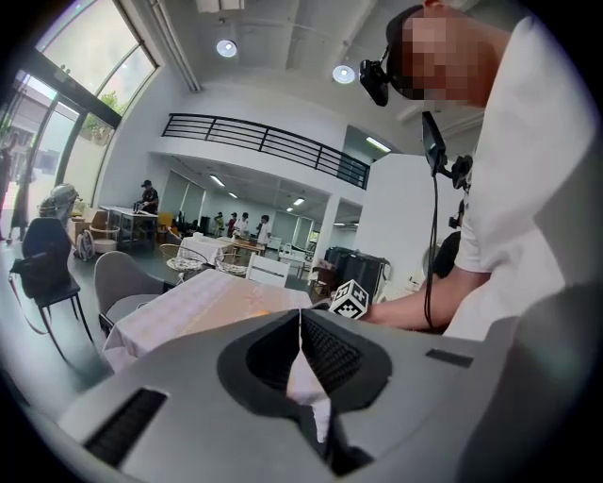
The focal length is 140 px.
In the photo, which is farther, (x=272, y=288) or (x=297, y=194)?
(x=297, y=194)

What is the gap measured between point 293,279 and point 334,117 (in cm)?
489.3

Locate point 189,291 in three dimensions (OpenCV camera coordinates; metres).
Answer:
(-0.525, 0.233, 0.549)

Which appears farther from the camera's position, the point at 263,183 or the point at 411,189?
the point at 263,183

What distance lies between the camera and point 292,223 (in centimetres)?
619.9

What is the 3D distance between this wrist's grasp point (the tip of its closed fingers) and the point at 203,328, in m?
0.492

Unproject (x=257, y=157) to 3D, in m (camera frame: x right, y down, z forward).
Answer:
(-1.049, -2.020, 3.033)

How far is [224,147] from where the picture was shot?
284.3 centimetres

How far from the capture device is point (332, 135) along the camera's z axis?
3.474 m

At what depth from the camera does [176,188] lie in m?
4.032

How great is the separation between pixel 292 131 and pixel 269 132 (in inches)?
23.63

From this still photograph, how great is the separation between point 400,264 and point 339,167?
2964 mm

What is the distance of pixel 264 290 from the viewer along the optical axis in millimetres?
840

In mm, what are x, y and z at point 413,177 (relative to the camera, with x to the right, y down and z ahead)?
(2140, -1224, 2189)

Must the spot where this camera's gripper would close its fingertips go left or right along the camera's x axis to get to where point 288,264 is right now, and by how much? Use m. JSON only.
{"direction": "left", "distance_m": 0.123}

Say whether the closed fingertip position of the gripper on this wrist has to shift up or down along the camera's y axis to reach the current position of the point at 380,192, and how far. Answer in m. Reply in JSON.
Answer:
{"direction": "up", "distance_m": 1.217}

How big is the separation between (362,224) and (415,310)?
3507 mm

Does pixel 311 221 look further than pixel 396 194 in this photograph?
Yes

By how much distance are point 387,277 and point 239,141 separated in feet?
14.767

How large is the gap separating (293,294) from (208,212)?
6.404 m

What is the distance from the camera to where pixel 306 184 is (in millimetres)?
3347

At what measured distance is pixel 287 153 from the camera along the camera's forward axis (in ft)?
10.644

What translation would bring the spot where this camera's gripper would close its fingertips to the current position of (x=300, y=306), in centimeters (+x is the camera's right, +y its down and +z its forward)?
(-1.7, 30.9, 64.6)

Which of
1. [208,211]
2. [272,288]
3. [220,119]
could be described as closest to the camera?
[272,288]

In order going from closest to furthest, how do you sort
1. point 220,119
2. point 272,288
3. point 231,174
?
point 272,288 → point 220,119 → point 231,174

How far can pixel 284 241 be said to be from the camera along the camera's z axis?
618.5cm

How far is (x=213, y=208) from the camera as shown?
5614 mm
